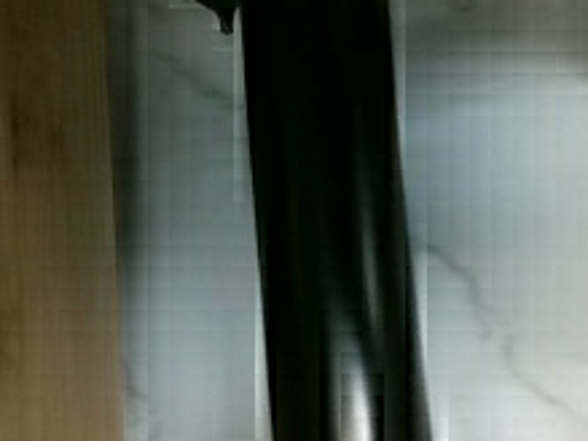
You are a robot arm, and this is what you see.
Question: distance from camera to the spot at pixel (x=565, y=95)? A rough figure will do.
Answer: Around 199 millimetres.

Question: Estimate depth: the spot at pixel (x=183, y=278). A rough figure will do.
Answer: Around 204 millimetres.

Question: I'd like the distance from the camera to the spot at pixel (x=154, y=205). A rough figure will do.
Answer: Around 206 millimetres.

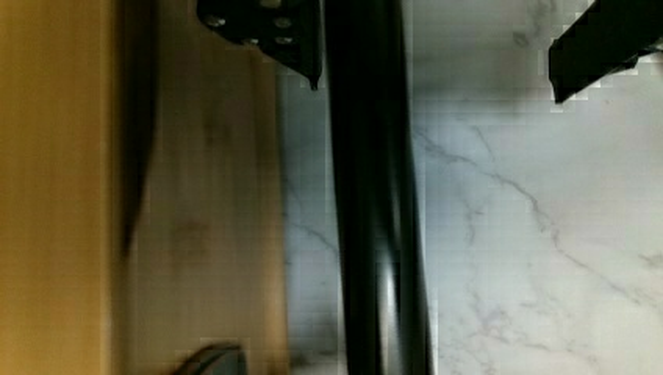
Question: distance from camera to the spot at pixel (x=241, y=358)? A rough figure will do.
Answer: Around 145 millimetres.

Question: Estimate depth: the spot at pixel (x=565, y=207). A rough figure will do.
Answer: Around 200 millimetres.

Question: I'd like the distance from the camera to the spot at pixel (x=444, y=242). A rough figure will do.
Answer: Around 205 millimetres.

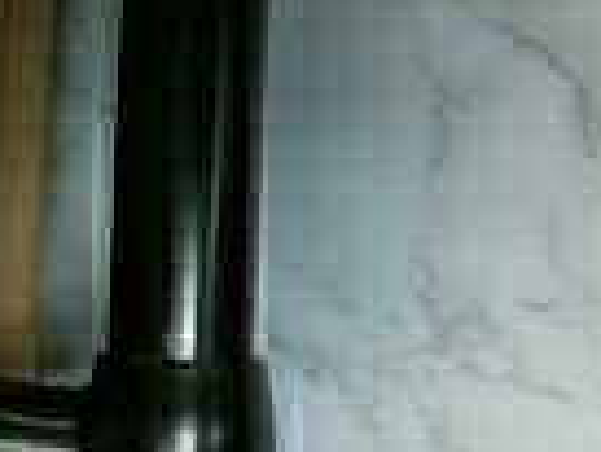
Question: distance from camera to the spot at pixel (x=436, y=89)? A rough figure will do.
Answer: Around 276 millimetres.

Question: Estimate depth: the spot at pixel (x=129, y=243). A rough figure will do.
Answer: Around 191 millimetres.

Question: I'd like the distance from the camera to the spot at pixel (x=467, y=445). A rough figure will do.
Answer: Around 275 millimetres.

